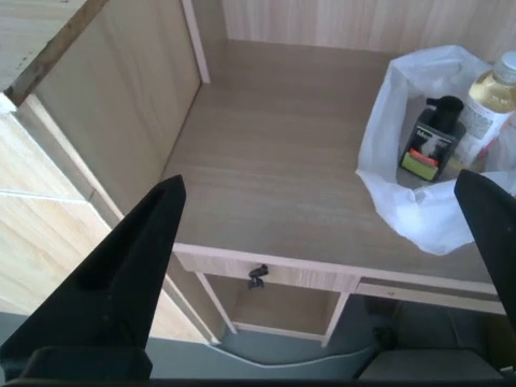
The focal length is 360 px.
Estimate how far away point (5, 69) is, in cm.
27.7
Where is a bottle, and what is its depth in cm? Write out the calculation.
Location: (497, 92)
Endpoints: (469, 92), (507, 120)
Size in pixels = √((507 - 469)² + (120 - 92)²) = 47 px
Real size ≈ 6.1 cm
Distance from the camera = focal length × real size / size in pixels = 360 × 6.1 / 47 = 46.7 cm
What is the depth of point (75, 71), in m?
0.331
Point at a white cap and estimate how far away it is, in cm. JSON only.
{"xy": [514, 65], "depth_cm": 42.2}
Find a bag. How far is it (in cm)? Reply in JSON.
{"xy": [434, 73], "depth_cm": 56.3}
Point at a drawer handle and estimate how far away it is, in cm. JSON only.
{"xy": [256, 283], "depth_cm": 52.7}
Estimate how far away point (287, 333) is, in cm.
102.5
